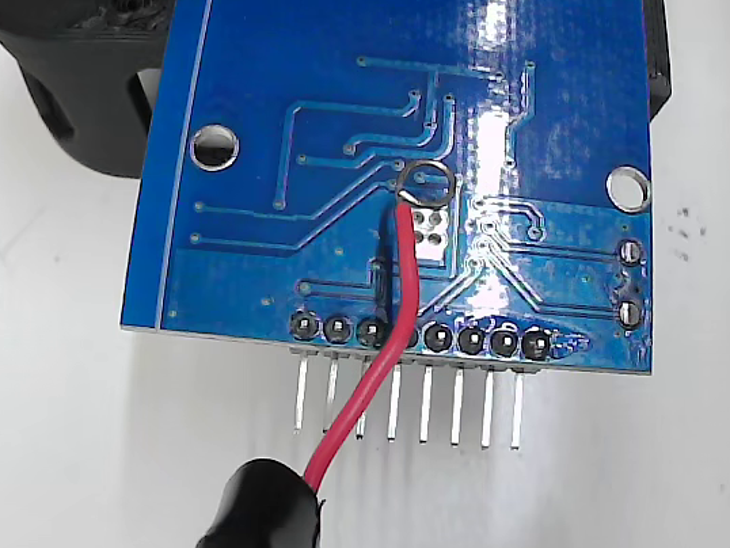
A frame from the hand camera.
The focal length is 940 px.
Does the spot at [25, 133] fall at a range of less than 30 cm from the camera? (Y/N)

Y

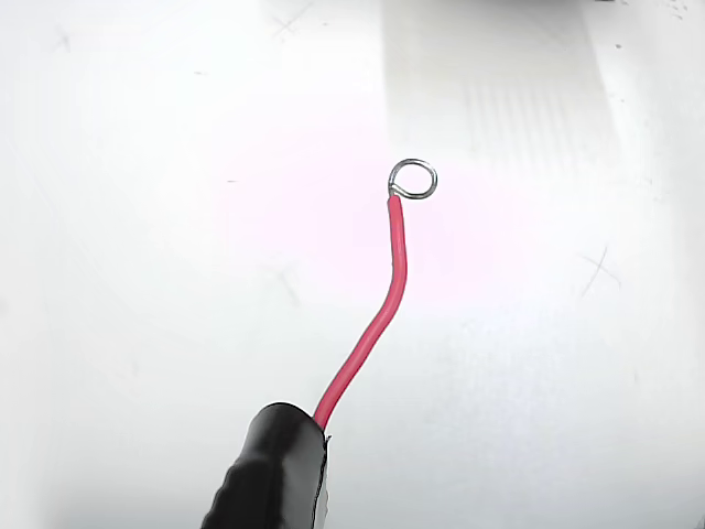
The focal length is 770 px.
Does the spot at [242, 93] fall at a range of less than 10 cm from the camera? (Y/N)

N

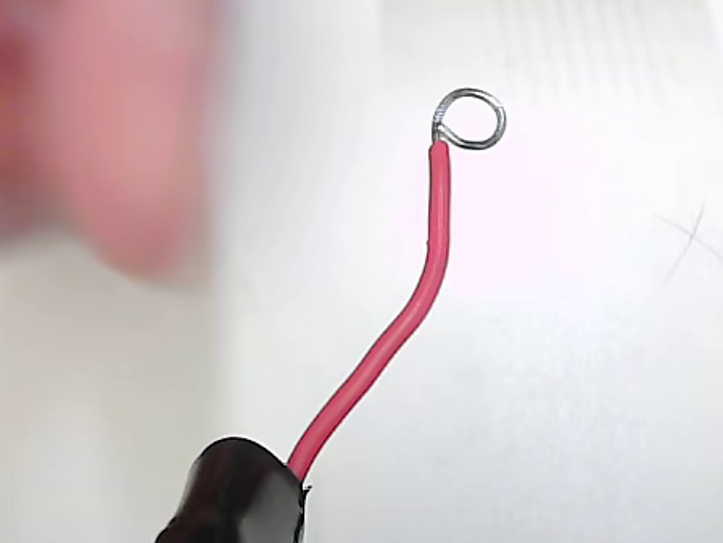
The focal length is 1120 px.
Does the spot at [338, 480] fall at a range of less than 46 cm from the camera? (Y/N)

Y

